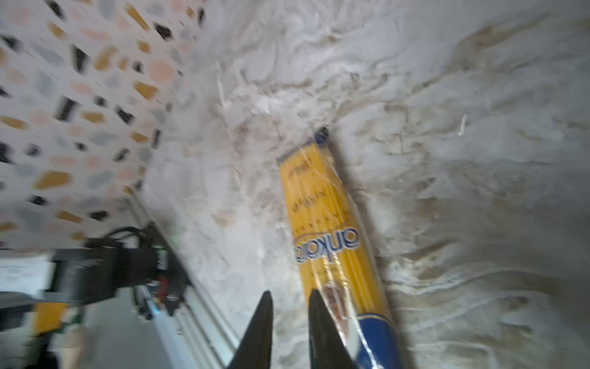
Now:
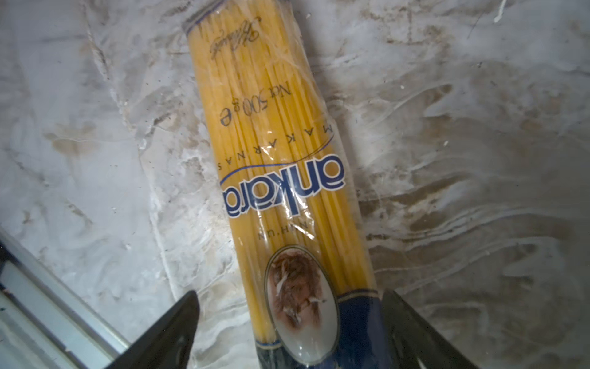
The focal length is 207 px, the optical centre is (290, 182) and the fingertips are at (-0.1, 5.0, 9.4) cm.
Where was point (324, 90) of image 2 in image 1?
[352, 185]
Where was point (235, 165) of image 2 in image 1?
[300, 233]
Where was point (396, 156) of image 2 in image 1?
[402, 225]
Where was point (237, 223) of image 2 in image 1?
[301, 267]
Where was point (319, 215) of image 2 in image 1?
[344, 263]
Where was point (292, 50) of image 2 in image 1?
[327, 172]
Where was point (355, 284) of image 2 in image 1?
[369, 309]
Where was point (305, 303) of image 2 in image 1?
[339, 319]
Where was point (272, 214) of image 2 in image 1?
[319, 262]
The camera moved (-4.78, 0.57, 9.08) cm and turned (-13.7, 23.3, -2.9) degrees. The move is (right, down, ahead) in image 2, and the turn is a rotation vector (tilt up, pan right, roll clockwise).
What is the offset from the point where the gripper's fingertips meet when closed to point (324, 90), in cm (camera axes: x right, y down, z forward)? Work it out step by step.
In image 1: (352, 185)
Lens distortion: small
With the camera's turn undone = (352, 185) rotated by (13.7, -23.3, 2.9) degrees = (267, 136)
Parallax in x = 267 - 324 = -57 px
Pixels from centre = 267 - 290 = -23 px
Depth = (focal length * move right - pixels from centre * move ahead) / parallax = (207 * (-4.78) - (-23) * 9.08) / (-57) = (-989.46 - (-208.84)) / (-57) = -780.62 / (-57) = 13.7 cm
Right of the camera ≈ 2.3 cm
Down from the camera ≈ -5.7 cm
Offset = (right, down, depth) - fingertips = (2.3, -5.7, 13.7) - (-0.1, 5.0, 9.4) = (2.4, -10.7, 4.3) cm
Would closing now pinch that exact spot? no
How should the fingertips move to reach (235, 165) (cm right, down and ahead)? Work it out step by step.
In image 1: (300, 233)
Lens distortion: small
With the camera's turn undone = (300, 233) rotated by (13.7, -23.3, 2.9) degrees = (212, 182)
Parallax in x = 212 - 235 = -23 px
Pixels from centre = 212 - 290 = -78 px
Depth = (focal length * move right - pixels from centre * move ahead) / parallax = (207 * (-4.78) - (-78) * 9.08) / (-23) = (-989.46 - (-708.24)) / (-23) = -281.22 / (-23) = 12.2 cm
Right of the camera = (x - centre x) * depth / focal length = (235 - 290) * 12.2 / 207 = -3.2 cm
Down from the camera = (y - centre y) * depth / focal length = (165 - 182) * 12.2 / 207 = -1.0 cm
Offset = (right, down, depth) - fingertips = (-3.2, -1.0, 12.2) - (-0.1, 5.0, 9.4) = (-3.1, -6.0, 2.8) cm
Would closing now pinch that exact spot? no
